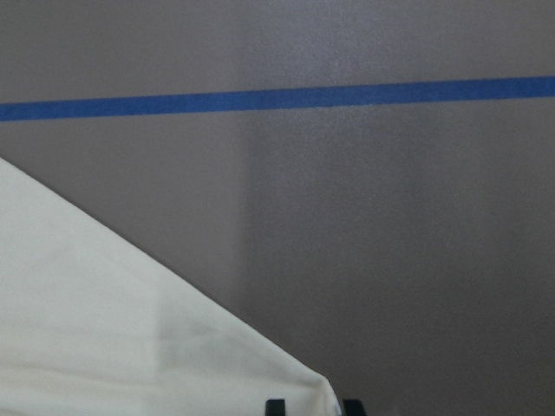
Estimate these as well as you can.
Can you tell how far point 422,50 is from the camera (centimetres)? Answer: 18.8
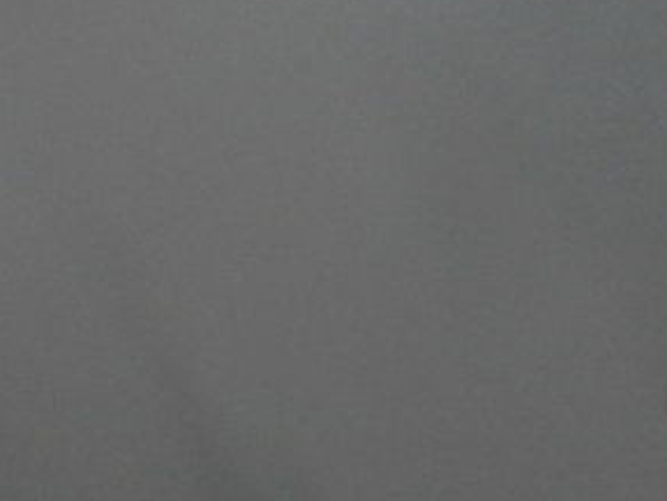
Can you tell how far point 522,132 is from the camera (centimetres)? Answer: 26.8
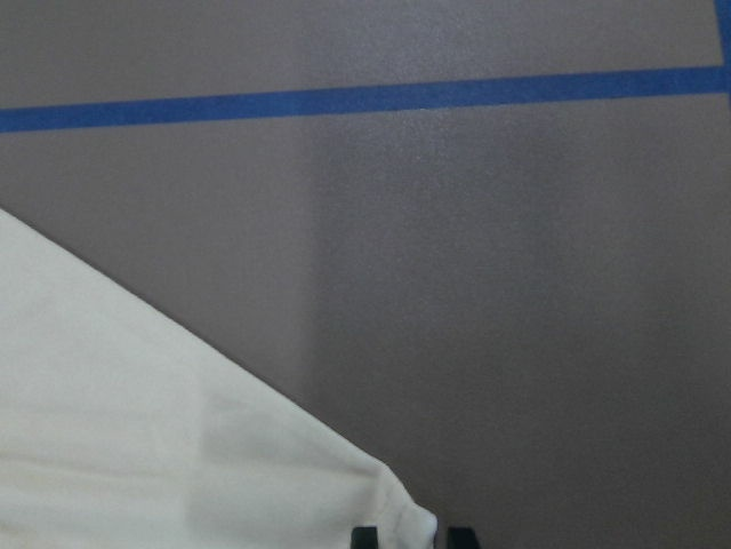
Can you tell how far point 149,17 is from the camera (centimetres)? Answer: 20.7
